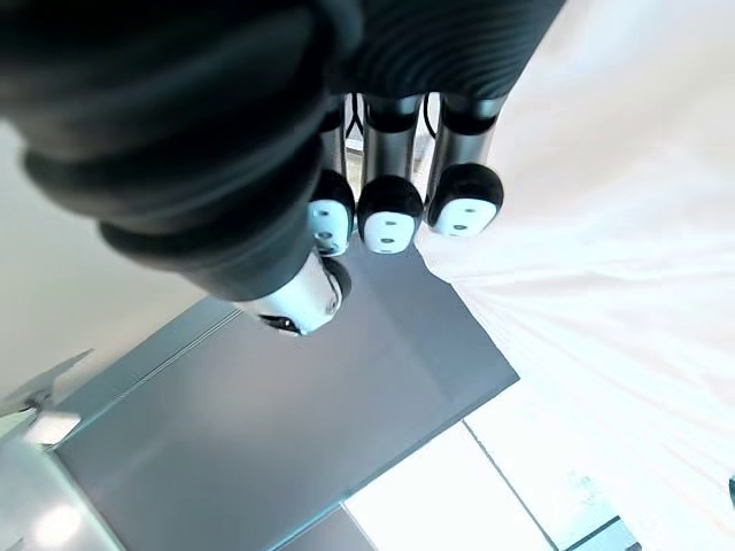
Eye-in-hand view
How far off is the point at (405,129) from the point at (196,364)? Use cm. Leave out the unit.
Answer: 153.6
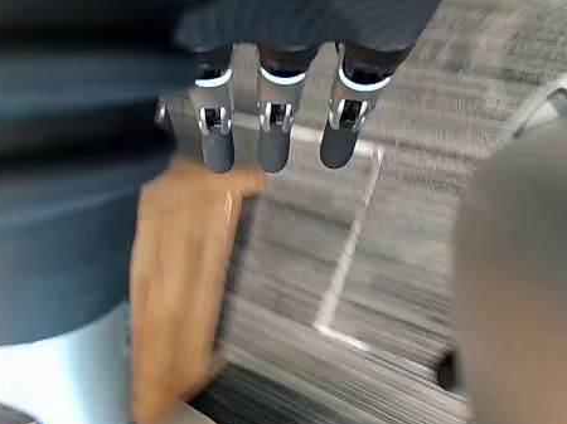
How far off is the point at (473,110) from the point at (318,334)? Use cm. Leave out the unit.
Answer: 44.0
